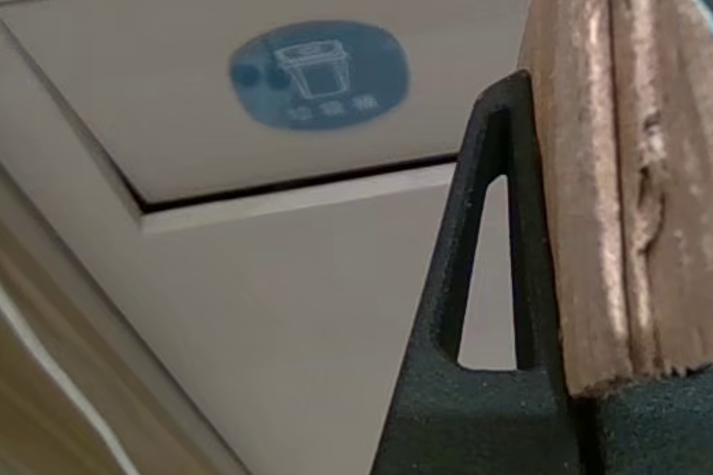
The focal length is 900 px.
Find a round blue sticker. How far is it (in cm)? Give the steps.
Pixel: (321, 71)
Edges: (230, 75), (407, 75)
Size in the image = 407 − 230 = 177 px
True size ≈ 10.1 cm
Distance = focal length × true size ÷ size in the image = 900 × 10.1 ÷ 177 = 51.4 cm
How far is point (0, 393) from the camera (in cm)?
60.0
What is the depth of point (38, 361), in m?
0.558
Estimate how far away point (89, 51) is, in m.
0.469
